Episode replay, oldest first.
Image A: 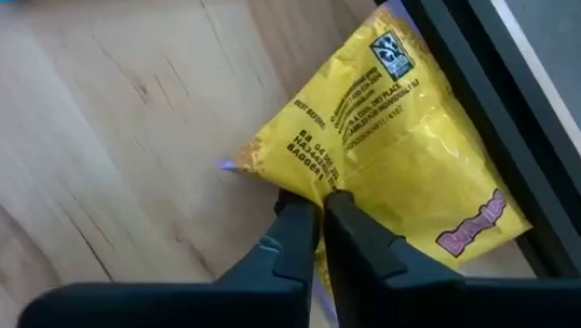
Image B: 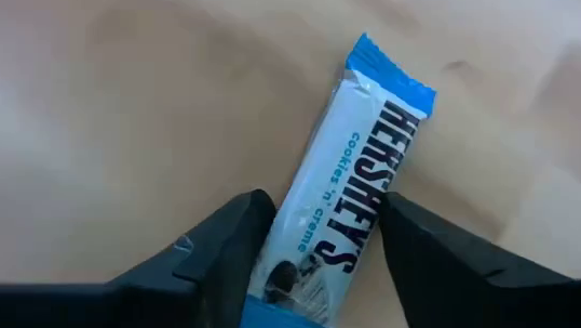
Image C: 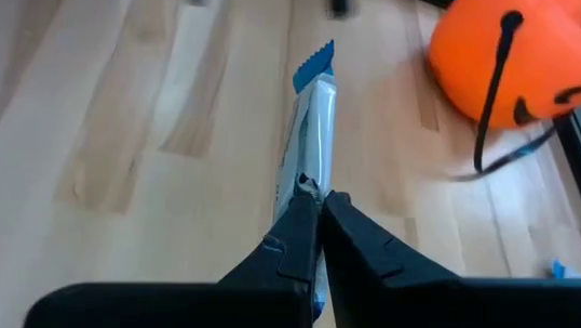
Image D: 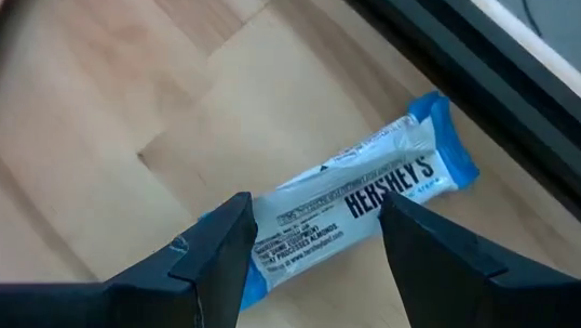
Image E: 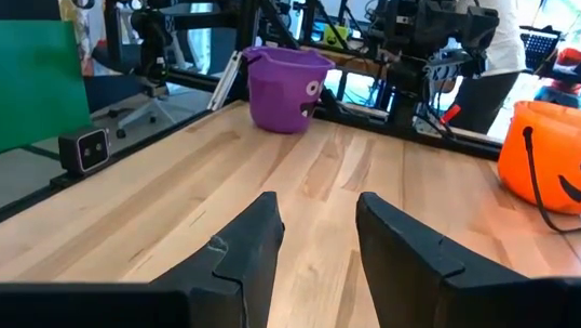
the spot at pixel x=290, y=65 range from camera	22.2 inches
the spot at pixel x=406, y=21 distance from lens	20.6 inches
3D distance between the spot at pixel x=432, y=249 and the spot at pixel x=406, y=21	20.9 inches
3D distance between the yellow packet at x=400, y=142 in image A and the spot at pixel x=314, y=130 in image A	1.0 inches
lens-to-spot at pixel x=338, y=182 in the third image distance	11.2 inches
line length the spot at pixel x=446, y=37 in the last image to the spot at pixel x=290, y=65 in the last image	9.5 inches
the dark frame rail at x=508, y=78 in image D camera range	4.3 inches
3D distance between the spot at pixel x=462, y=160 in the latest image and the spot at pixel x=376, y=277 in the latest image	25.5 inches
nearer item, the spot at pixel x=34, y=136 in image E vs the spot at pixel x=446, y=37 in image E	the spot at pixel x=446, y=37 in image E
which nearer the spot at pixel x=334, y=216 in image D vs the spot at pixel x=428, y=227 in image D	the spot at pixel x=428, y=227 in image D
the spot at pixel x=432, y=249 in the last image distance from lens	2.8 inches
